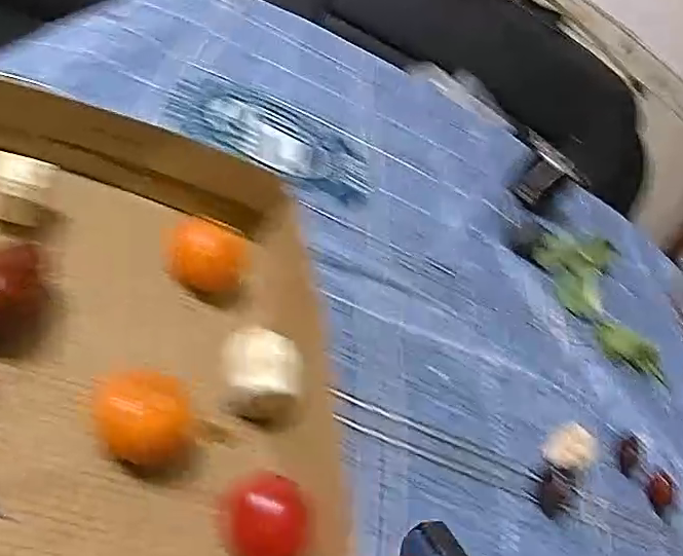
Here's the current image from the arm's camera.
> Is it point (416,30) or point (496,351) that's farther from the camera? Return JSON.
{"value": "point (416,30)"}
> What's the distance to point (622,135) from the camera position? (Unit: meters) Return JSON.
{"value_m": 1.41}
> Of point (112,329) and point (581,107), which is a longer way from the camera? Return JSON.
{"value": "point (581,107)"}
> Based on this photo, what's the distance between point (622,135) and point (581,107)? (Unit: meters) Return JSON.
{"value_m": 0.12}
